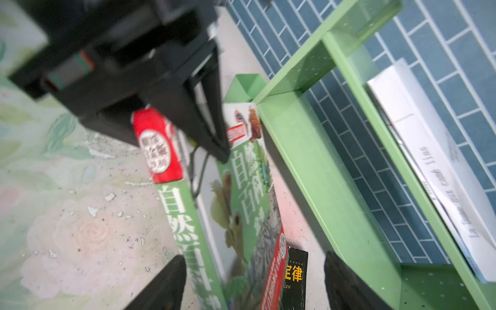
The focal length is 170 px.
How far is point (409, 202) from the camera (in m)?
0.54
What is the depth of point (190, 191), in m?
0.10
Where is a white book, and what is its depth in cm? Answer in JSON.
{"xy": [457, 193], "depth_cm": 20.2}
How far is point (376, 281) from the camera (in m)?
0.36
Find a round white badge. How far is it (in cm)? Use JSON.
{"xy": [154, 144], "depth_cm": 9.3}
